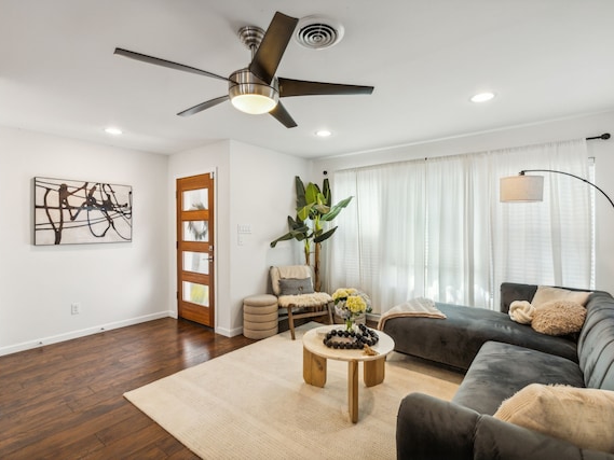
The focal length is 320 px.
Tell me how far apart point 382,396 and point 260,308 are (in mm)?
1800

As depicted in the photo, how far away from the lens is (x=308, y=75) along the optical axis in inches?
87.5

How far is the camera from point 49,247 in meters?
3.64

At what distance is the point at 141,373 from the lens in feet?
9.55

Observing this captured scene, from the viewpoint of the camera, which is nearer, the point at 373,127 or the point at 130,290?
the point at 373,127

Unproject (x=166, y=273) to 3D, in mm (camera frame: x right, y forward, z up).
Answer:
(-2163, 4828, -665)

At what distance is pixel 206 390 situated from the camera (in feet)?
8.49

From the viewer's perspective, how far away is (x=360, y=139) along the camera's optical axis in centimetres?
399

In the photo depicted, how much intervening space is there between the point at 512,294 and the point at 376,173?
222 centimetres

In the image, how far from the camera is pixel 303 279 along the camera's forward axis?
4.39 meters

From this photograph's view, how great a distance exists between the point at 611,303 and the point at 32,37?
14.1 feet

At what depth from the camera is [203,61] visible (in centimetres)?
205

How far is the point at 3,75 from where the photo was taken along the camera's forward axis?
7.30 feet

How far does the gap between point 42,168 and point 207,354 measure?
287 centimetres

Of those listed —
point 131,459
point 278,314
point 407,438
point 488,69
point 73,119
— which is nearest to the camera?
point 407,438

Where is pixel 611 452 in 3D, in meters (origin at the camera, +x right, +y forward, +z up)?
(0.95, 1.00, -0.70)

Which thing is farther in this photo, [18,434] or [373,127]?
[373,127]

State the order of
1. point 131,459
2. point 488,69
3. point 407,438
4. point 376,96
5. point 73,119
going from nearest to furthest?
point 407,438
point 131,459
point 488,69
point 376,96
point 73,119

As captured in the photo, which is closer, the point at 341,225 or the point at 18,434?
the point at 18,434

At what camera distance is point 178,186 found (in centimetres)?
467

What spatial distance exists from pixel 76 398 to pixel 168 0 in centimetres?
289

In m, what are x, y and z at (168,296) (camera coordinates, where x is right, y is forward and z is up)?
(-2.14, 4.86, -1.04)

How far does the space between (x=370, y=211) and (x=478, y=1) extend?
3161 mm
